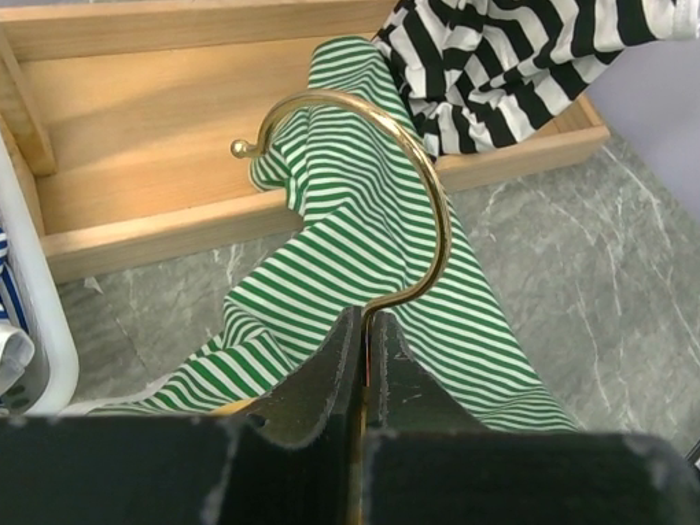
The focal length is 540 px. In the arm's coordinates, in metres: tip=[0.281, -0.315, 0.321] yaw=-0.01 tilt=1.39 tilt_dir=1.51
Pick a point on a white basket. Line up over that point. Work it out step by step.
White basket: at (44, 391)
Where the gripper would land: (267, 464)
Gap right in the image ≈ -0.134 m
Gap up in the image ≈ 0.019 m
Image right, in the arm's axes = (cos(yaw), sin(yaw)) = (cos(-0.01), sin(-0.01)) = (1.000, -0.010)
Image up, in the arm's axes = (-sin(yaw), cos(yaw)) = (0.010, 1.000)
Move = gap right × image right + gap up × image up = -0.134 × (1.000, -0.010) + 0.019 × (0.010, 1.000) = (-0.134, 0.020) m
Target = tip + move = (0.281, -0.315) + (-0.134, 0.020) = (0.147, -0.295) m
Length of the move = √((-0.134)² + 0.020²) = 0.135 m
Lined up to begin with (within 0.02 m)? 0.135 ≥ 0.02, so no
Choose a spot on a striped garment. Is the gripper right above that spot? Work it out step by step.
Striped garment: at (511, 15)
Where the gripper would land: (267, 464)
Gap right in the image ≈ 0.141 m
Gap up in the image ≈ 0.340 m
Image right, in the arm's axes = (cos(yaw), sin(yaw)) = (cos(-0.01), sin(-0.01)) = (1.000, -0.010)
Image up, in the arm's axes = (-sin(yaw), cos(yaw)) = (0.010, 1.000)
Move = gap right × image right + gap up × image up = 0.141 × (1.000, -0.010) + 0.340 × (0.010, 1.000) = (0.144, 0.339) m
Target = tip + move = (0.281, -0.315) + (0.144, 0.339) = (0.425, 0.024) m
Length of the move = √(0.144² + 0.339²) = 0.368 m
Lined up (within 0.02 m)? 0.368 ≥ 0.02, so no
